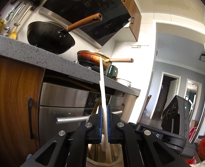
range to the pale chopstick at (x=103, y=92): 14.3 centimeters.
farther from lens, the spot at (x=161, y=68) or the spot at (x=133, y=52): The spot at (x=161, y=68).
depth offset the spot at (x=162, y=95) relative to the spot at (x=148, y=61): 266.3 centimeters.
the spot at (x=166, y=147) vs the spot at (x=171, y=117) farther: The spot at (x=171, y=117).
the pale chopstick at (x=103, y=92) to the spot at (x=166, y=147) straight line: 12.0 centimeters.
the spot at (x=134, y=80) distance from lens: 107.6 centimeters.
